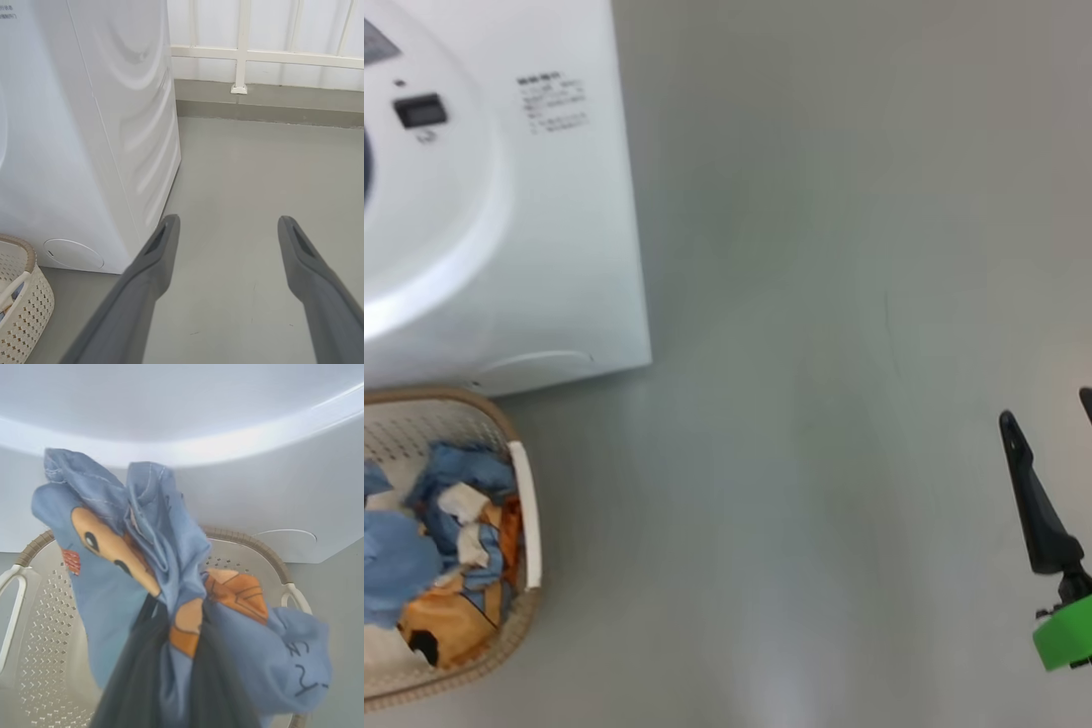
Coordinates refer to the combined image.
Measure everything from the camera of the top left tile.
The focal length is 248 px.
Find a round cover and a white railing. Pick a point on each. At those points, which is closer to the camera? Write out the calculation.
Round cover: pixel (71, 254), depth ≈ 43.1 cm
White railing: pixel (352, 63), depth ≈ 91.3 cm
Depths: 43.1 < 91.3
Closer: round cover
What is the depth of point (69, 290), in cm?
46.0
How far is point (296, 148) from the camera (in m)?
0.82
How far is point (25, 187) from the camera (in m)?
0.33
